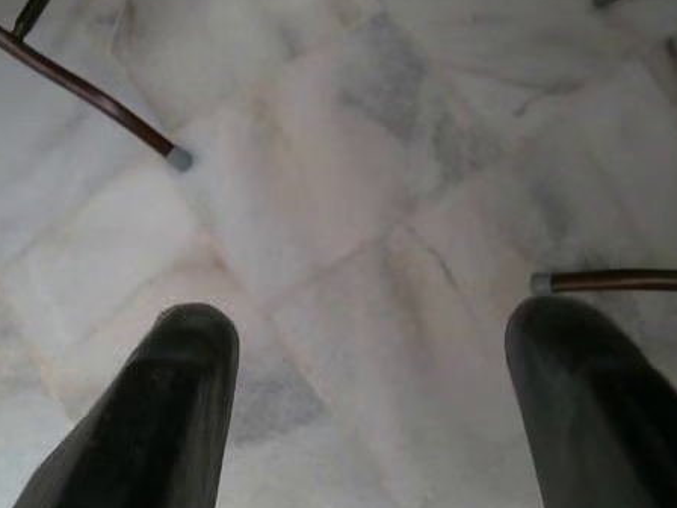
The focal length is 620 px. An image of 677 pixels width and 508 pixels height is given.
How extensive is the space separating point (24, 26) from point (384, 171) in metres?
0.45

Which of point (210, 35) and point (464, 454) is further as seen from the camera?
point (210, 35)

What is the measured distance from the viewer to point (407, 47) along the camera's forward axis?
835 millimetres

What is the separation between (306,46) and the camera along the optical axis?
842 millimetres

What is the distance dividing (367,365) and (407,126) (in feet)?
1.01

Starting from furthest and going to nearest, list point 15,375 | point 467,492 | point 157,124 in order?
1. point 157,124
2. point 15,375
3. point 467,492

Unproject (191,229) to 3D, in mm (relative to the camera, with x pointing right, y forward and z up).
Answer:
(-180, 752, 29)

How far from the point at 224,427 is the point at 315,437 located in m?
0.59

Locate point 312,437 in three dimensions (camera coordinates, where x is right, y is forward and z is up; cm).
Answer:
(-2.9, 65.4, -20.0)

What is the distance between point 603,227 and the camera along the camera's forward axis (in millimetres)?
721

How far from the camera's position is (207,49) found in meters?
0.85

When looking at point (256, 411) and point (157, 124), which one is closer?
point (256, 411)

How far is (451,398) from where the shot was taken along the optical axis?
65.7 centimetres

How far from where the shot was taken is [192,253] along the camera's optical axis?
0.74 meters

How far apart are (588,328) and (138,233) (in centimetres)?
72.8

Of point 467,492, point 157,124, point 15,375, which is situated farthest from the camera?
point 157,124

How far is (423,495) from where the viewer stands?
0.62 metres

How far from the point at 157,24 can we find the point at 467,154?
1.536 feet

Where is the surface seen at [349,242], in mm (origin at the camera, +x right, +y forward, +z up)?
(14, 730, 12)

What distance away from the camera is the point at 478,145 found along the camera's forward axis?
2.526 ft

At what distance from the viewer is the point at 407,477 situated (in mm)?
632

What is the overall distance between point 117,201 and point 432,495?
1.689ft

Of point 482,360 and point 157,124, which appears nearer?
point 482,360
